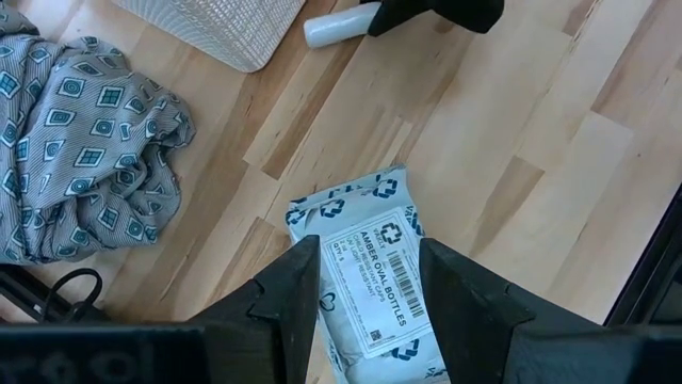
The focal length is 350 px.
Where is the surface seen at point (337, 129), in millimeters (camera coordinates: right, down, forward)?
(-6, -65, 340)

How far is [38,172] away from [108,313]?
0.154m

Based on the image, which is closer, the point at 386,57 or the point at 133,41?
the point at 386,57

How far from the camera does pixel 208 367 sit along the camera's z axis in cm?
3.8

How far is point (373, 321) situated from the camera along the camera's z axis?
0.274 metres

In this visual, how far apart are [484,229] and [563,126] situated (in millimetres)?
120

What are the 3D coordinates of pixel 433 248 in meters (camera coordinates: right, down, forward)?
(0.025, 0.015, 0.098)

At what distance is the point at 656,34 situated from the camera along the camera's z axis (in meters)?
0.314

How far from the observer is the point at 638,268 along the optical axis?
295mm

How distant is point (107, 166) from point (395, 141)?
261 millimetres

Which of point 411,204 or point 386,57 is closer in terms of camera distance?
point 411,204

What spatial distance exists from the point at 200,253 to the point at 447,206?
9.62 inches

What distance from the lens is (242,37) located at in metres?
0.291

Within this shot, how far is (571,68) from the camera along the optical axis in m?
0.320

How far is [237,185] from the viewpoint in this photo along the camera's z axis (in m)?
0.347

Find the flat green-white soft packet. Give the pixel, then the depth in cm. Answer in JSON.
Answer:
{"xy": [372, 271], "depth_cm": 27.9}

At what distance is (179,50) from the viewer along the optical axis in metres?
0.370
